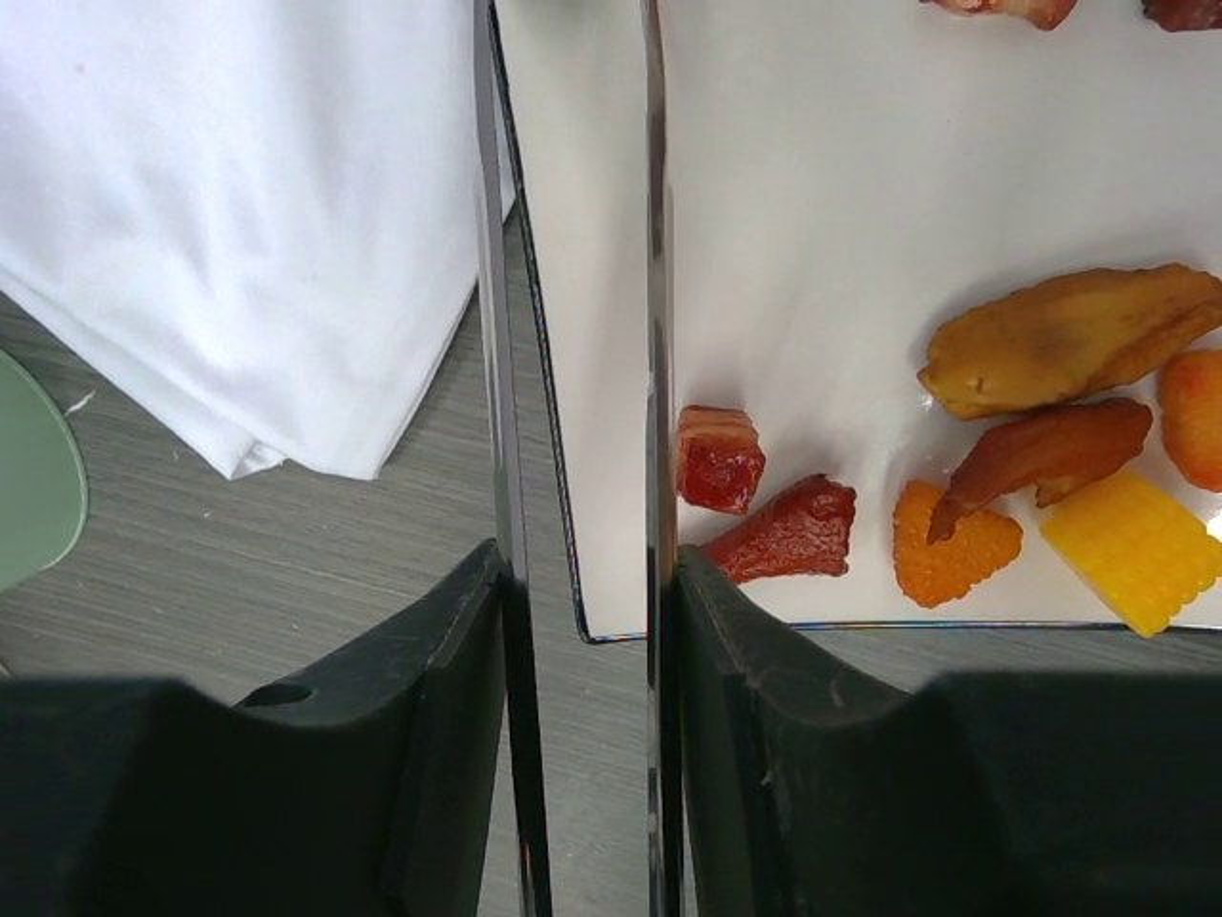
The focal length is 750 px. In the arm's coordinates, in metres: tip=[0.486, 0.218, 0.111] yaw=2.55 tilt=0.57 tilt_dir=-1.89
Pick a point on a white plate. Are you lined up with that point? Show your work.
White plate: pixel (888, 163)
Going straight down, the gripper lands at: (638, 445)
Error right in the image ≈ 0.062 m
Error up in the image ≈ 0.078 m
Image right, in the arm's axes = (cos(yaw), sin(yaw)) = (cos(2.55), sin(2.55)) = (-0.830, 0.558)
Image up, in the arm's axes = (-sin(yaw), cos(yaw)) = (-0.558, -0.830)
Move = error right · image right + error up · image up = 0.062 · (-0.830, 0.558) + 0.078 · (-0.558, -0.830) = (-0.095, -0.030) m
New position = tip + move = (0.486, 0.218) + (-0.095, -0.030) = (0.391, 0.188) m
Length of the move = √((-0.095)² + (-0.030)²) = 0.100 m
Lined up (within 0.02 m)? 0.100 ≥ 0.02, so no
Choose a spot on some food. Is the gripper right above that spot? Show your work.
Food: pixel (1075, 335)
Going straight down, the gripper lands at: (638, 445)
Error right in the image ≈ 0.108 m
Error up in the image ≈ 0.038 m
Image right, in the arm's axes = (cos(yaw), sin(yaw)) = (cos(2.55), sin(2.55)) = (-0.830, 0.558)
Image up, in the arm's axes = (-sin(yaw), cos(yaw)) = (-0.558, -0.830)
Move = error right · image right + error up · image up = 0.108 · (-0.830, 0.558) + 0.038 · (-0.558, -0.830) = (-0.111, 0.029) m
New position = tip + move = (0.486, 0.218) + (-0.111, 0.029) = (0.375, 0.247) m
Length of the move = √((-0.111)² + 0.029²) = 0.115 m
Lined up (within 0.02 m)? 0.115 ≥ 0.02, so no
